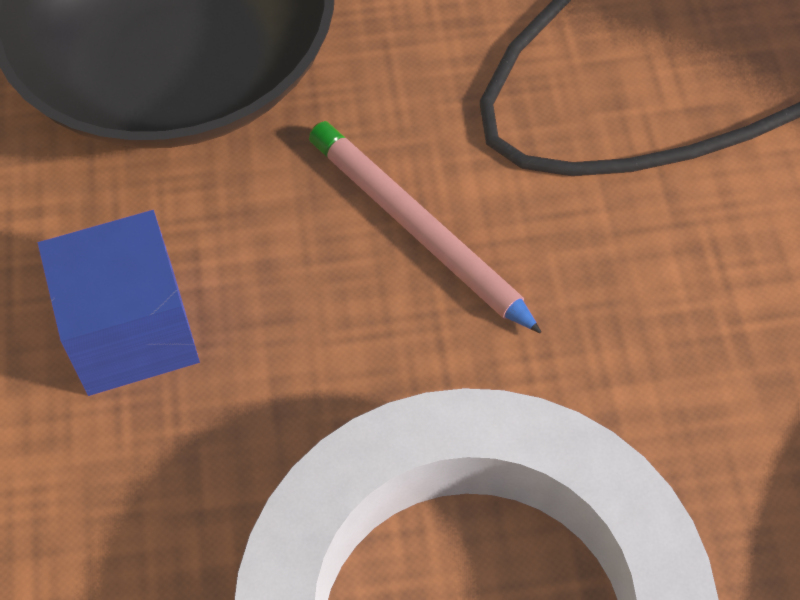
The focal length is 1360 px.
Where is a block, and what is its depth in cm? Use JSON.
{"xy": [117, 303], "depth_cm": 35.5}
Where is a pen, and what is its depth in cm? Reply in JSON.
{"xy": [422, 225], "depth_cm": 39.3}
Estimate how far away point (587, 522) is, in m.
0.34
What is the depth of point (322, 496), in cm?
33.5
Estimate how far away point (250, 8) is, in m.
0.44
